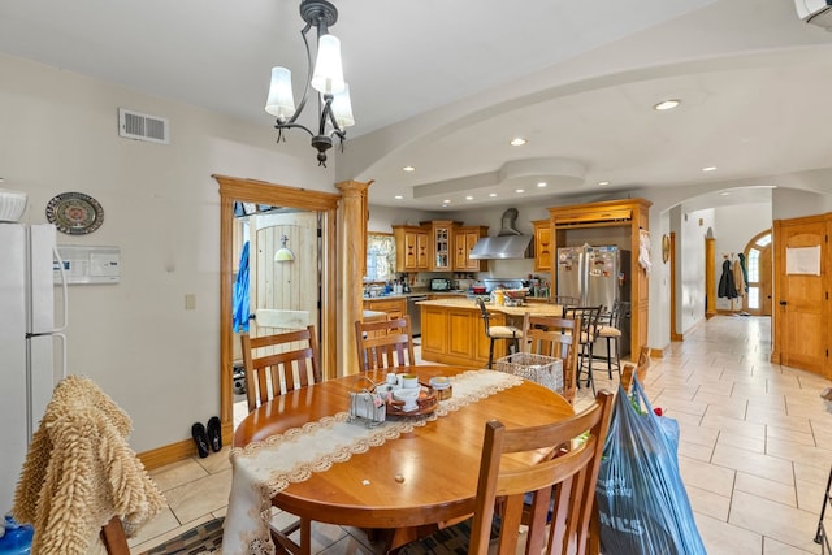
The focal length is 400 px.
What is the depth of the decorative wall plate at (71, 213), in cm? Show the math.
Opposite edges: (45, 213), (104, 213)
Actual span ≈ 35.8 cm
Span in the image = 104 - 45 = 59 px
Distance = focal length * actual span / span in the image = 400 * 35.8 / 59 = 242.7 cm
